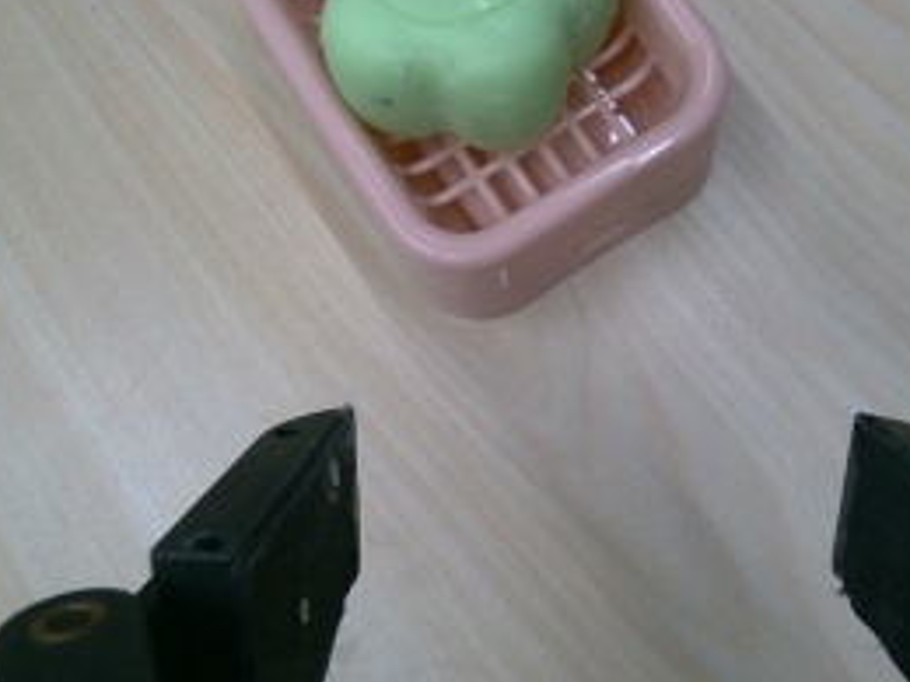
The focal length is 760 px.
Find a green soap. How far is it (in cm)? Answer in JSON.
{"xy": [456, 57], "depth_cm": 15.1}
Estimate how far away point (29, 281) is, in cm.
20.3
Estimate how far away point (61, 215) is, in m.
0.21
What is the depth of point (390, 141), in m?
0.18
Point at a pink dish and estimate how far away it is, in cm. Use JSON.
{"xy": [495, 236], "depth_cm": 16.3}
